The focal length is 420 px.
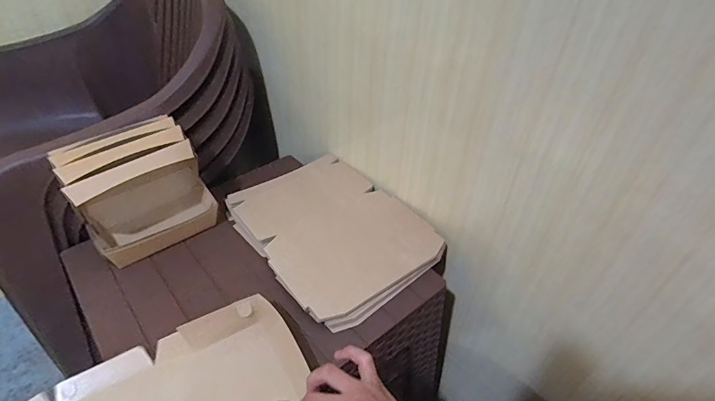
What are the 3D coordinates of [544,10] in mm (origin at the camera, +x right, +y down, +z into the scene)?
(190, -193, 424)

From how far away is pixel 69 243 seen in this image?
2.302 feet

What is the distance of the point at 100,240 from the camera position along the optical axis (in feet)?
2.100

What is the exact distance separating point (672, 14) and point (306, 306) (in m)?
0.520

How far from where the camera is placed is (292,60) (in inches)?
32.47

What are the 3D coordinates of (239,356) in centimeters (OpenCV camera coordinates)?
(-15.3, 20.2, 54.3)

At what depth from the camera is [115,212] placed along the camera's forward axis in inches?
27.70

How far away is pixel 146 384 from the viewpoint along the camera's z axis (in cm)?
52.0

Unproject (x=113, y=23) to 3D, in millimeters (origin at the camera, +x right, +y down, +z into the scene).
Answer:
(-591, -431, 1012)

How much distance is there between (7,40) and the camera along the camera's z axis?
3.342ft

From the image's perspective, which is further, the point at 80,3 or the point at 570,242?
the point at 80,3

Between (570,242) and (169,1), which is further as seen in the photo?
(169,1)

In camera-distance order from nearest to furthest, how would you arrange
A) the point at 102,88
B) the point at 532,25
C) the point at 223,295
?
the point at 532,25
the point at 223,295
the point at 102,88

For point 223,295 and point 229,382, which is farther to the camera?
point 223,295

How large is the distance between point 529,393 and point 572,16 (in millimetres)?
604

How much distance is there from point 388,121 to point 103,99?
816 mm

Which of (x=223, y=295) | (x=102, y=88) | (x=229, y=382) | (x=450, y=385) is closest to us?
(x=229, y=382)

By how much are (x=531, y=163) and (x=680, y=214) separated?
161mm

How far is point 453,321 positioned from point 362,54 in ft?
1.649

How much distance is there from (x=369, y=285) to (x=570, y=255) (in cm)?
27.6

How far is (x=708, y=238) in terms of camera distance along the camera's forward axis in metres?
0.408

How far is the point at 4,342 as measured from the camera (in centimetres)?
118.3

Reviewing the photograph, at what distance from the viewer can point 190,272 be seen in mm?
649
